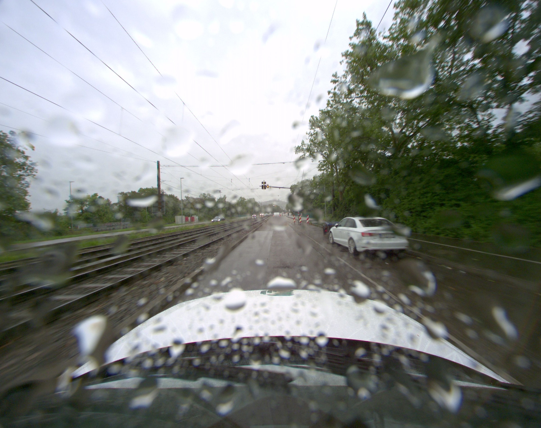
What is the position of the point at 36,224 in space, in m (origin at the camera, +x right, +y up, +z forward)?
(-32.30, -1.63, 27.45)

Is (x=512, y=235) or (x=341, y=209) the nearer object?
(x=512, y=235)

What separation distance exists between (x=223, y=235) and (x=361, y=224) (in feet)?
35.1

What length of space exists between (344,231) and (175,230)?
53.9 feet

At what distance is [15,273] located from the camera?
236 inches

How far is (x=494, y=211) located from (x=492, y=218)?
14.8 inches

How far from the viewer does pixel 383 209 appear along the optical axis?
625 inches

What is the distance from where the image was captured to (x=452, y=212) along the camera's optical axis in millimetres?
10666

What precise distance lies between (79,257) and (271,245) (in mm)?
7827

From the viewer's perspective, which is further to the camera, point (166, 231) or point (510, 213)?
point (166, 231)

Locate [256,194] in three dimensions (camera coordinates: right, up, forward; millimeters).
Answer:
(-2756, 2832, 31405)

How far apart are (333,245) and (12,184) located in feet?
120

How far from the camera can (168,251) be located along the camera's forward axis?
28.7 ft

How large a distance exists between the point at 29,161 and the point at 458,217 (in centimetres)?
4284

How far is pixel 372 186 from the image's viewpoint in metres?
16.7

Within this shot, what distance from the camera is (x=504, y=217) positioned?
7.82 m

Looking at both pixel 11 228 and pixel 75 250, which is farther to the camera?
pixel 11 228

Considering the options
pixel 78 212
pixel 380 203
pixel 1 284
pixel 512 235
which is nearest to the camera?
pixel 1 284

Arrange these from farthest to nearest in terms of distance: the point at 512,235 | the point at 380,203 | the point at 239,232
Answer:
the point at 380,203 → the point at 239,232 → the point at 512,235

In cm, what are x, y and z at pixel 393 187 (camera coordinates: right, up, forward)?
(853, 181, 1453)

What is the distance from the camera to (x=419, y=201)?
1149 cm

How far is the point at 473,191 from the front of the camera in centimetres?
1019

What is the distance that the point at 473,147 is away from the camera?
10.7m
